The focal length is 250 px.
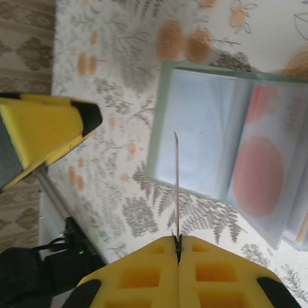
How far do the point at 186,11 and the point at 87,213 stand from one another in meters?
0.350

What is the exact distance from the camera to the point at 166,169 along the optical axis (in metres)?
0.214

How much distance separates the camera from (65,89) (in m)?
0.484

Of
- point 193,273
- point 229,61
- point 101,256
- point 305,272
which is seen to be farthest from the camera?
point 101,256

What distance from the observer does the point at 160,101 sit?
20.8 cm

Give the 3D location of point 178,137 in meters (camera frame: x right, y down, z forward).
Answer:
(0.020, -0.013, 0.204)

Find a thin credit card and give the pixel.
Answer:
(176, 186)

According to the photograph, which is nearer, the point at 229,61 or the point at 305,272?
the point at 305,272

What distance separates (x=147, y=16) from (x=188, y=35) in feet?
0.234

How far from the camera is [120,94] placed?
0.328 m

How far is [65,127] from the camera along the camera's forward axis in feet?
0.490

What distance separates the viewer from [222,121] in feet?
0.605

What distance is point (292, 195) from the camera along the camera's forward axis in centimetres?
12.8

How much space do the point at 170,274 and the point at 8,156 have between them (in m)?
0.113

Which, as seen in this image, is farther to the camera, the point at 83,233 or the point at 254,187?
the point at 83,233

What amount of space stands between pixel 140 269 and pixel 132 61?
0.273 metres

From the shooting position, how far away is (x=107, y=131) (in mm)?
364

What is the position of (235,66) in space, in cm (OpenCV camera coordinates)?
(6.3, -6.8, 19.0)

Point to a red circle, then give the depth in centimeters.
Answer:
(258, 176), 15.8 centimeters

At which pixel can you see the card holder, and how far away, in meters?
(257, 161), 0.161 meters
